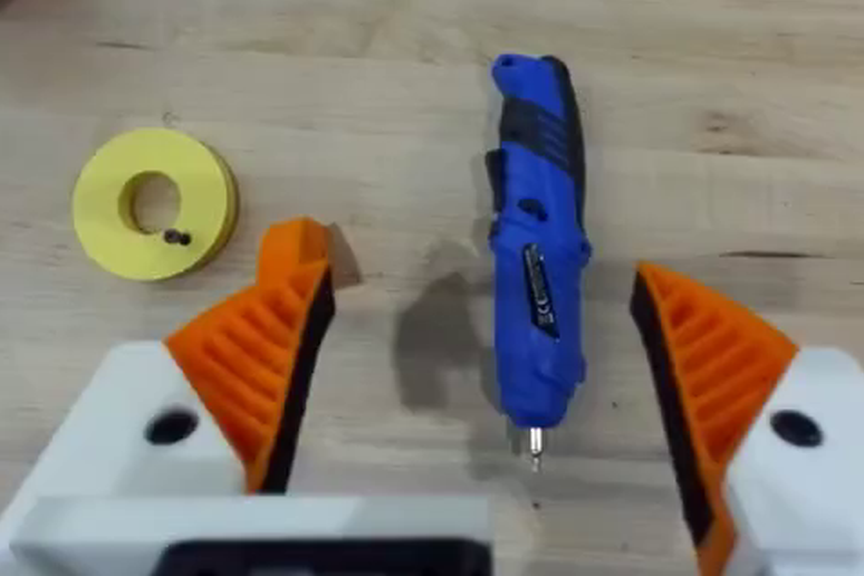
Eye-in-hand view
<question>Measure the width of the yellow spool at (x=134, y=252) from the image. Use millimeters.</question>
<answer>93 mm</answer>
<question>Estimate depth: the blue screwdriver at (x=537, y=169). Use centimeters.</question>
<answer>35.9 cm</answer>
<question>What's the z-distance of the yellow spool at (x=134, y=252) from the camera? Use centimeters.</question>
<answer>37.8 cm</answer>
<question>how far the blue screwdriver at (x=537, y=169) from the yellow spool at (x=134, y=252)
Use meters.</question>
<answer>0.233 m</answer>
